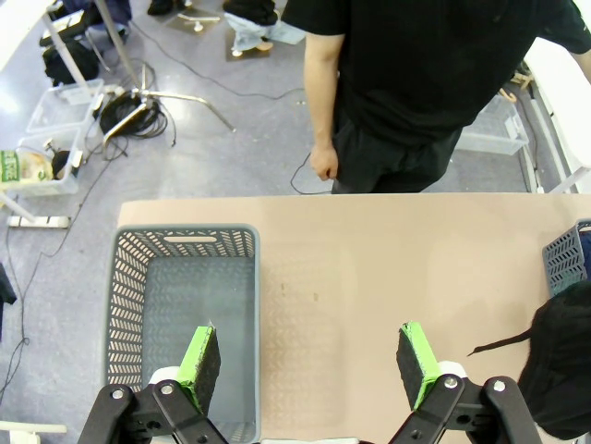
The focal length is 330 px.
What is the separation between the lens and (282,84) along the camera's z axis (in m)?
1.854

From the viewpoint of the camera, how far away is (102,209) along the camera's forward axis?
1524mm

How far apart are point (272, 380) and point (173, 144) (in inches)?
58.69

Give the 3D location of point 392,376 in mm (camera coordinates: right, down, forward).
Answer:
(159, 251, 500)

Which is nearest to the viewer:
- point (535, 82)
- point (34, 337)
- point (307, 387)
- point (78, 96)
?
point (307, 387)

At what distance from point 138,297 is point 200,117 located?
4.756ft

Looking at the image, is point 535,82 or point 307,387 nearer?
point 307,387

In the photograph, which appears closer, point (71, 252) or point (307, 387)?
point (307, 387)

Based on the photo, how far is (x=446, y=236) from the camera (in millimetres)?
592

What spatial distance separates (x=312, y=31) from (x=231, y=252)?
1.352ft

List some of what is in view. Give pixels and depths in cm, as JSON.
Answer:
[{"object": "empty grey basket", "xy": [186, 232], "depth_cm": 47.4}]

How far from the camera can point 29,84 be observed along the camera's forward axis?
6.553 ft

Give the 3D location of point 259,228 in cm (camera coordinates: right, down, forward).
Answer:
(-6.4, 0.8, 59.1)

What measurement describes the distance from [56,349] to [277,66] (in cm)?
201.3

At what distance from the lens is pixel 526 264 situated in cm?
57.2

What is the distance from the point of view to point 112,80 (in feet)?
6.266

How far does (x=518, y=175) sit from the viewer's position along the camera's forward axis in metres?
1.713

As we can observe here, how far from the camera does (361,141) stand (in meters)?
0.750
